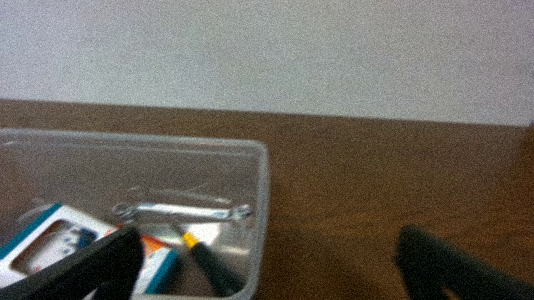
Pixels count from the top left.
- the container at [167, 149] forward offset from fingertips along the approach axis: 20.0cm
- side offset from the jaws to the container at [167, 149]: 10.9cm left
